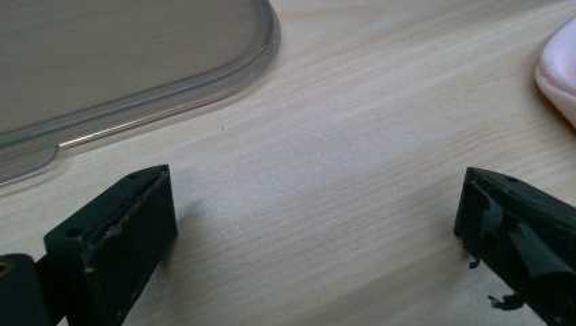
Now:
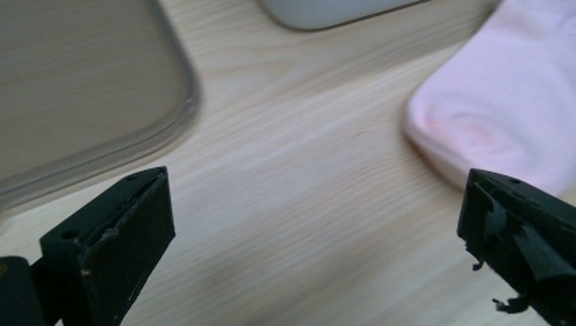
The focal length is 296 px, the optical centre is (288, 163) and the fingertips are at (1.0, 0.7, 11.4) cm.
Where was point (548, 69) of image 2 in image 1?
out of view
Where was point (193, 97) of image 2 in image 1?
[270, 40]
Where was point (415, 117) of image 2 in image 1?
[553, 71]
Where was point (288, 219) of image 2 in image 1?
[387, 183]
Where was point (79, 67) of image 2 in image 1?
[144, 5]
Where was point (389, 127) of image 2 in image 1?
[513, 83]
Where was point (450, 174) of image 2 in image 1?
out of view
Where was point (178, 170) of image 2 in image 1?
[252, 119]
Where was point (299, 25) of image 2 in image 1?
out of view
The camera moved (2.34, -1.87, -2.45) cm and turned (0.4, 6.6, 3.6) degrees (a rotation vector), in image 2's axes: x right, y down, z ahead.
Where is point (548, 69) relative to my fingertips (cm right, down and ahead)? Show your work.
Match in image 1: out of view, so can't triangulate
Depth ~ 18.6 cm
Right of the camera ~ 16.5 cm
Down from the camera ~ -6.0 cm
From the fingertips = (right, down, depth) - fingertips = (16.5, -6.0, 18.6) - (1.0, 0.7, 11.4) = (15.5, -6.7, 7.2) cm
Between the fingers? no
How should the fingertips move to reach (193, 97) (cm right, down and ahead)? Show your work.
Match in image 1: (270, 40)
Lens distortion: small
Corrected for the turn = (270, 40) rotated by (-0.4, -6.6, -3.6) degrees = (228, 43)
Disparity in y = 43 - 97 = -54 px
Pixels from centre = 43 - 163 = -120 px
Depth = (focal length * move down - pixels from centre * move ahead) / disparity = (296 * (-1.87) - (-120) * (-2.45)) / (-54) = (-553.52 - 294) / (-54) = -847.52 / (-54) = 15.7 cm
Right of the camera = (x - centre x) * depth / focal length = (193 - 288) * 15.7 / 296 = -5.0 cm
Down from the camera = (y - centre y) * depth / focal length = (97 - 163) * 15.7 / 296 = -3.5 cm
From the fingertips = (right, down, depth) - fingertips = (-5.0, -3.5, 15.7) - (1.0, 0.7, 11.4) = (-6.0, -4.2, 4.3) cm
Between the fingers? no
